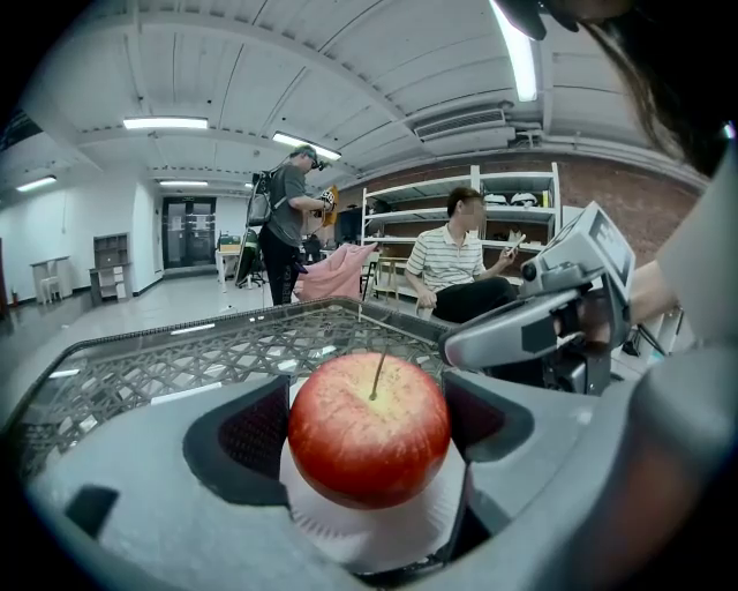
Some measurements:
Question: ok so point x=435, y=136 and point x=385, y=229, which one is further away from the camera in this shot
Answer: point x=385, y=229

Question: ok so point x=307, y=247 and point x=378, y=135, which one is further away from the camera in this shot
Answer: point x=307, y=247

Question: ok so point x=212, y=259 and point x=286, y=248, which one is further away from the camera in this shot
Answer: point x=212, y=259

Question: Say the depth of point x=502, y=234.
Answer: 1.93m

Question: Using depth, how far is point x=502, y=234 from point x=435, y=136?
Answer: 1.79m

